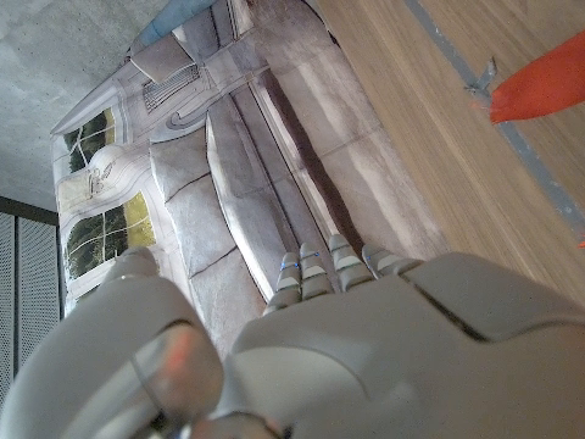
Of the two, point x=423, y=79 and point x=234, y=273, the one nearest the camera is point x=423, y=79.
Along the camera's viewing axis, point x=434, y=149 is 43.3cm out.
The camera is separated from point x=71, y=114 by 87.2cm.
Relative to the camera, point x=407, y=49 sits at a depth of 39.6cm.
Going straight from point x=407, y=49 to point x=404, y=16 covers 3.8cm.
